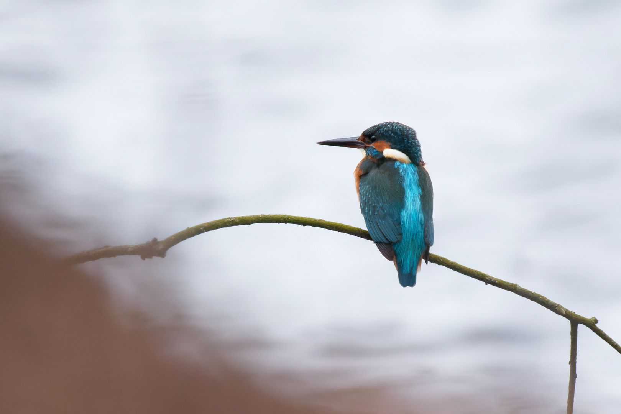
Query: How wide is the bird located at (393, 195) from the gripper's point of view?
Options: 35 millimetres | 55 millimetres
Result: 55 millimetres
